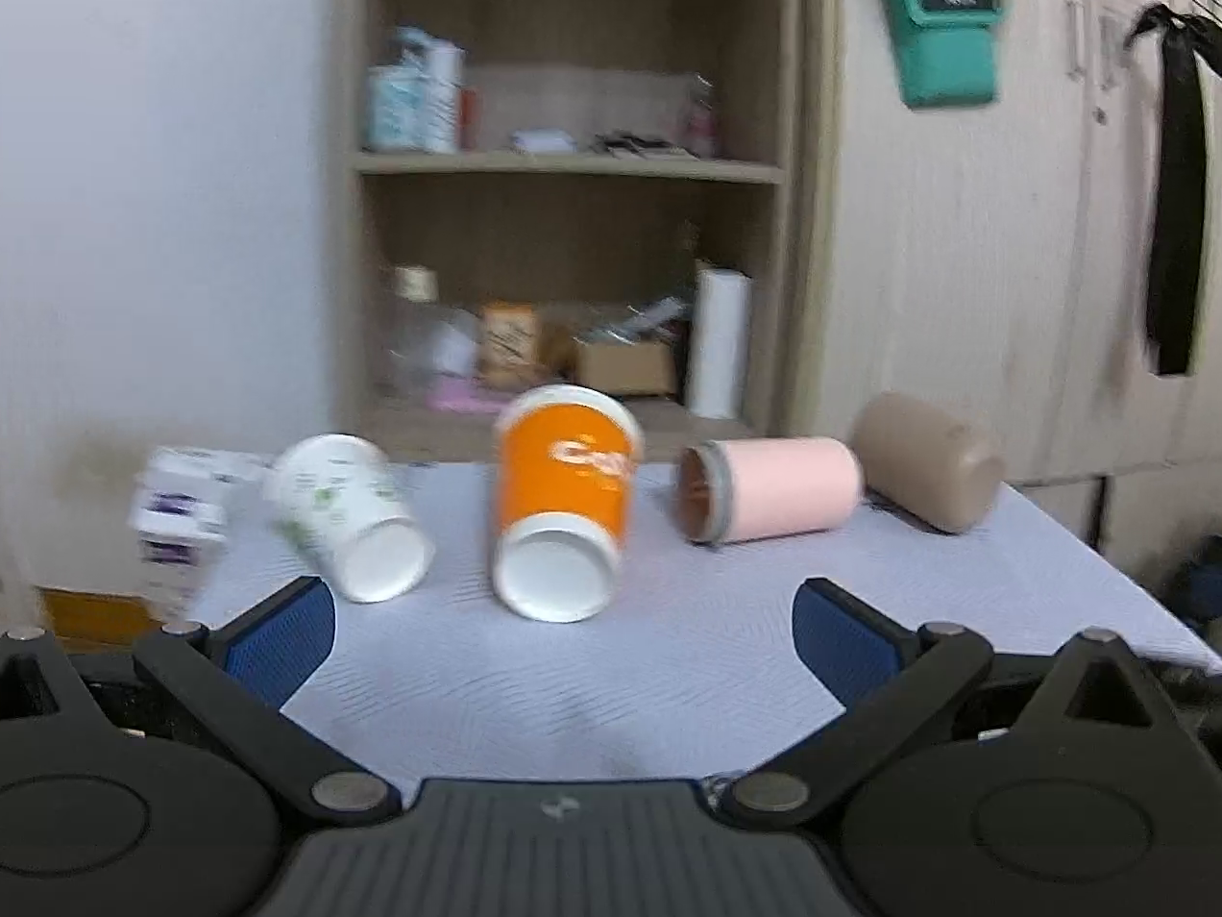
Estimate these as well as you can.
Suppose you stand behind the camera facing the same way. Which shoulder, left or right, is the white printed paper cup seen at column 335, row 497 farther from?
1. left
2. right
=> 2. right
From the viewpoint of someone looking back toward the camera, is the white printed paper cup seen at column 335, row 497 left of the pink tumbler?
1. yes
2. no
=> 2. no
